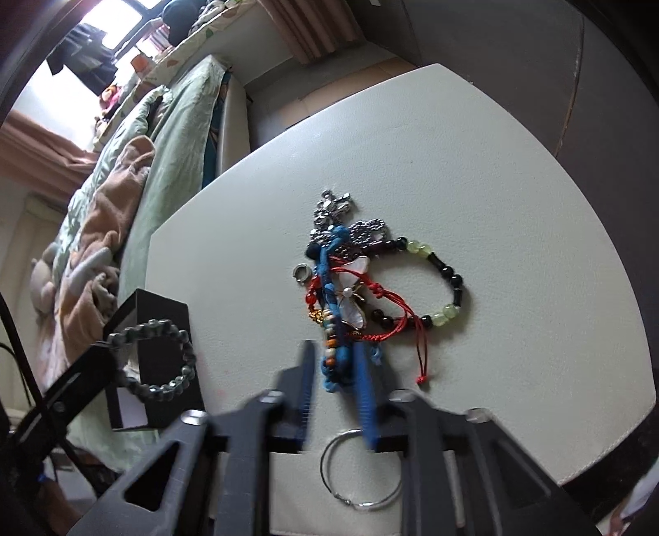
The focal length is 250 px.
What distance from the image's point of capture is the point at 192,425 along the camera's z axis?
0.190ft

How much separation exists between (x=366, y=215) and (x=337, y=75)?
4.231ft

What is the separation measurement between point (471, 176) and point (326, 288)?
0.393 ft

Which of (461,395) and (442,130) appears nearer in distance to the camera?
(461,395)

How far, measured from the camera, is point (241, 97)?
1.007m

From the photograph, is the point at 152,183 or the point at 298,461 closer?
the point at 298,461

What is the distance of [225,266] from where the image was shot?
207 mm

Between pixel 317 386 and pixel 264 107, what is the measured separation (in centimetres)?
146.2

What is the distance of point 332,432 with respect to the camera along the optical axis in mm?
132

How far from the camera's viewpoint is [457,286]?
125 mm

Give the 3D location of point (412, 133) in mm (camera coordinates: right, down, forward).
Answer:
(62, -117, 166)

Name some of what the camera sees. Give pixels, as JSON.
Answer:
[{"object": "grey-blue bead bracelet", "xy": [165, 359]}]

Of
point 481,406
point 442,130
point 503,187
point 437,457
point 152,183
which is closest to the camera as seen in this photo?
point 437,457

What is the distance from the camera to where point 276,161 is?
0.724 feet

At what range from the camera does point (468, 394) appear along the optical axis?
4.31 inches

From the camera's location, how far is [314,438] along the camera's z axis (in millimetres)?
135

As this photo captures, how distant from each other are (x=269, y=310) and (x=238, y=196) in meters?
0.128

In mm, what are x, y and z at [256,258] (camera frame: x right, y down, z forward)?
(-61, -20, 194)
